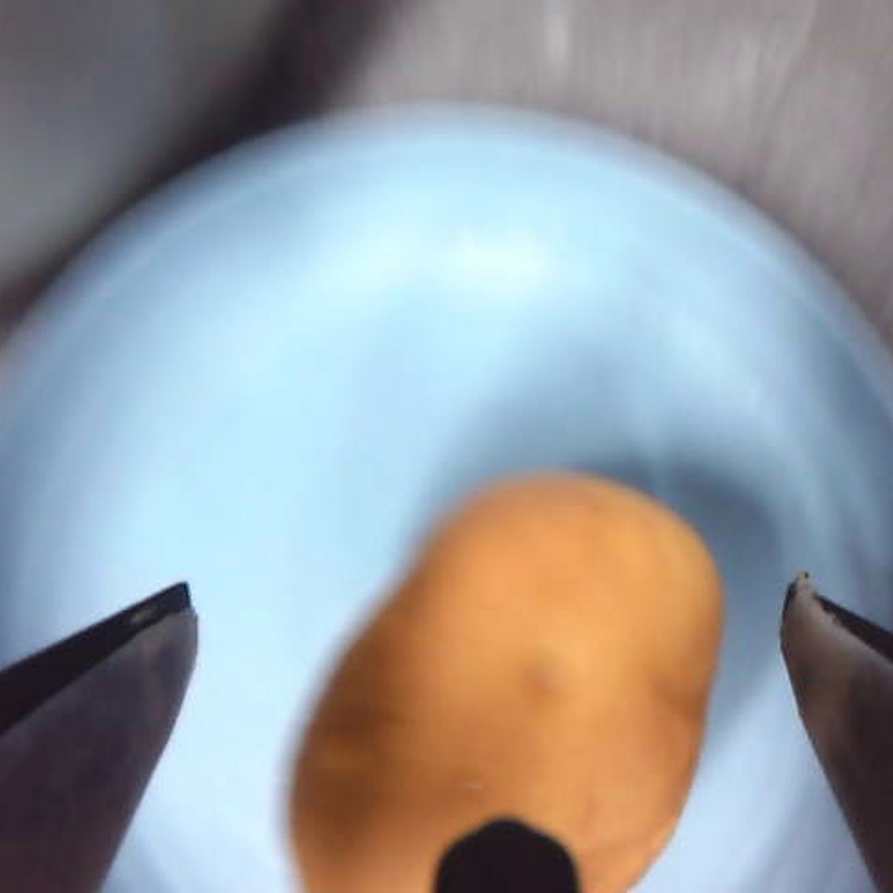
If the left and right halves of the photo were swapped, would the part of the plate located at column 255, row 408 end up in the left half?
No
If I pad the canvas so the plate located at column 255, row 408 ends up centred, which side needs no padding, left or right?
Right
